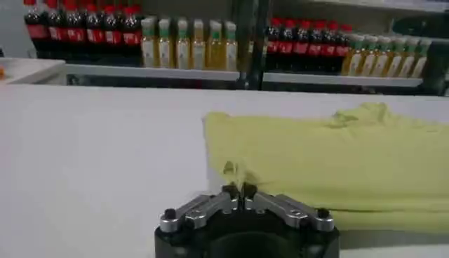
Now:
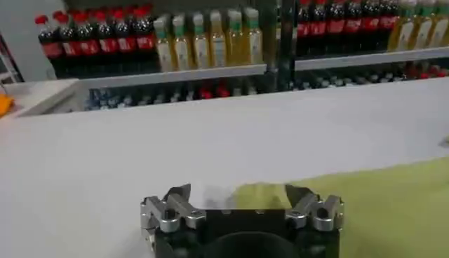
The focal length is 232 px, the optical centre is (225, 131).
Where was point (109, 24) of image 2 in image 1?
[98, 17]
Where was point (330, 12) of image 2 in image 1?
[296, 35]
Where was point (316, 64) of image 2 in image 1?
[282, 78]
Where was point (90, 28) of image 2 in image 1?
[79, 17]
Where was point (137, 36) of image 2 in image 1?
[123, 31]
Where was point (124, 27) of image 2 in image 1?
[113, 21]
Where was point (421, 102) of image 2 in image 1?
[345, 108]
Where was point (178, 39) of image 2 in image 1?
[162, 39]
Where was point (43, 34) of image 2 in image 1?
[29, 15]
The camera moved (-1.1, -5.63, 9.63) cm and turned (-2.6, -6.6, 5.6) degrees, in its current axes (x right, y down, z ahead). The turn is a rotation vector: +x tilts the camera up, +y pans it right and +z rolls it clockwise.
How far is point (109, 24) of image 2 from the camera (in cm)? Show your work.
In image 1: (98, 17)
Lens distortion: small
Without the rotation = (98, 17) rotated by (2.6, 6.6, -5.6) degrees = (118, 22)
Parallax in x = 118 - 109 = 9 px, too small to triangulate
Estimated depth: about 85.2 cm
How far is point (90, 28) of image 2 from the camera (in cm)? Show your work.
In image 1: (79, 17)
Lens distortion: small
Without the rotation = (79, 17) rotated by (2.6, 6.6, -5.6) degrees = (101, 25)
Parallax in x = 101 - 90 = 11 px
Pixels from centre = 101 - 225 = -124 px
Depth = (focal length * move right - pixels from centre * move ahead) / parallax = (232 * (-1.1) - (-124) * 9.63) / 11 = (-255.2 - (-1194.12)) / 11 = 938.92 / 11 = 85.4 cm
